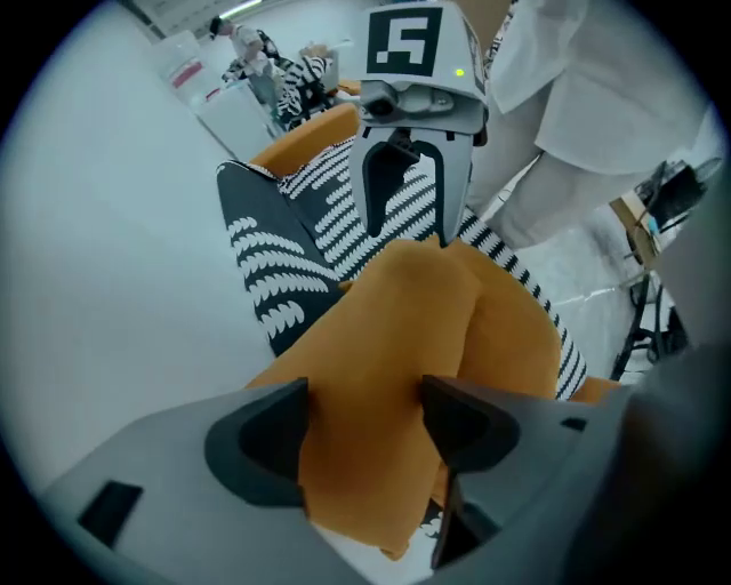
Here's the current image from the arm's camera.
What distance separates pixel (255,286) from pixel (223,289) (cm)?
=> 5.6 cm.
What's the distance from my viewpoint to pixel (361,298) (cm)?
=> 16.4 cm.
Estimate the camera's range to pixel (246,175). Give it in cm.
=> 48.2 cm.
Okay, pixel (248,262) versus pixel (217,199): which one's closer to the camera?
=> Pixel (248,262).
Looking at this photo, what's the depth of pixel (255,286) (cm)?
=> 28.1 cm.
